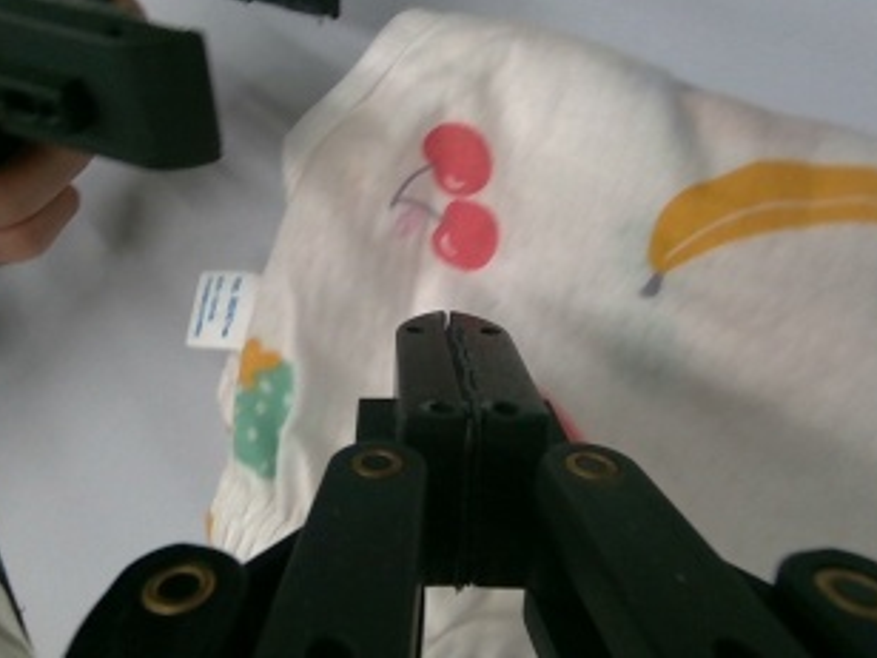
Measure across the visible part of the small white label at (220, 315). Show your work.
Real size ≈ 2.5 cm
Edges: (213, 348), (230, 271)
Size in pixels = √((230 - 213)² + (348 - 271)²) = 79 px
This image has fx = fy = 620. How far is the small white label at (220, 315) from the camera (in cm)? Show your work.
Depth = focal length × real size / size in pixels = 620 × 2.5 / 79 = 19.6 cm
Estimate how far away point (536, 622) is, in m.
0.071
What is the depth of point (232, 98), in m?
0.218
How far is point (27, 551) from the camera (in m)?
0.222
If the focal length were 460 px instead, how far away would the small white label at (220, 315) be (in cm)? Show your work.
Depth = focal length × real size / size in pixels = 460 × 2.5 / 79 = 14.6 cm
